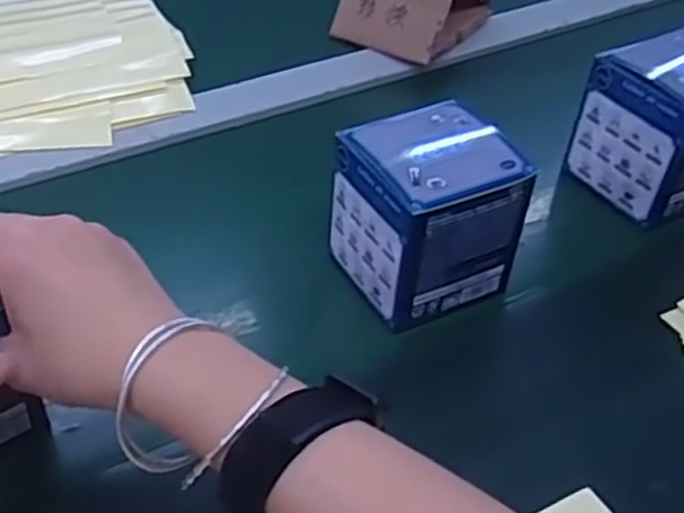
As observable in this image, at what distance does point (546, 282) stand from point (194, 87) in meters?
0.311

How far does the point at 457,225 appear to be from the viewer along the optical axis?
0.452 meters

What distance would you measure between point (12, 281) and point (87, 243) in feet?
0.111

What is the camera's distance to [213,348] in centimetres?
31.2

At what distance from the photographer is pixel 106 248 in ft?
1.117

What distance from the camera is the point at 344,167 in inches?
18.84

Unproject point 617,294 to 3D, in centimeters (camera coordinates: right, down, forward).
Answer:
(20.5, 2.9, 64.8)

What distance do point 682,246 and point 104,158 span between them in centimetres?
41.9

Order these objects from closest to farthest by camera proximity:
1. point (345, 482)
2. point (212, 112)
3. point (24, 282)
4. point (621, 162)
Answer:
point (345, 482) → point (24, 282) → point (621, 162) → point (212, 112)

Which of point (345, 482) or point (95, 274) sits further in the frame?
point (95, 274)

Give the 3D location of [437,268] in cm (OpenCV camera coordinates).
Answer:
(5.2, 0.7, 47.0)

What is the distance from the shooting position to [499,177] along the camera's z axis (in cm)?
45.5

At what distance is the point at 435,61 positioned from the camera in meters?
0.705

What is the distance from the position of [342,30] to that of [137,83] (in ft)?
0.625

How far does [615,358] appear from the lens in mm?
664

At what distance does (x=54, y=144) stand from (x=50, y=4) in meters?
0.194

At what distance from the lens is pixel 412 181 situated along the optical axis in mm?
445

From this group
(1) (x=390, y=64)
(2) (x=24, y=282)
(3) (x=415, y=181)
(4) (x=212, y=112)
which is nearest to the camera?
(2) (x=24, y=282)

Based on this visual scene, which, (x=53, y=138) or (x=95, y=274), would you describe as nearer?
(x=95, y=274)

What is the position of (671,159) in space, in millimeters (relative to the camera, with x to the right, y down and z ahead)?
(201, -59, 536)

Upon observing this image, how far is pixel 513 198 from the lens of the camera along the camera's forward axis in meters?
0.463

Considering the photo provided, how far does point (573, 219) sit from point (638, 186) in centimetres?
6.7

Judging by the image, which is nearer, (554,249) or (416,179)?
(416,179)
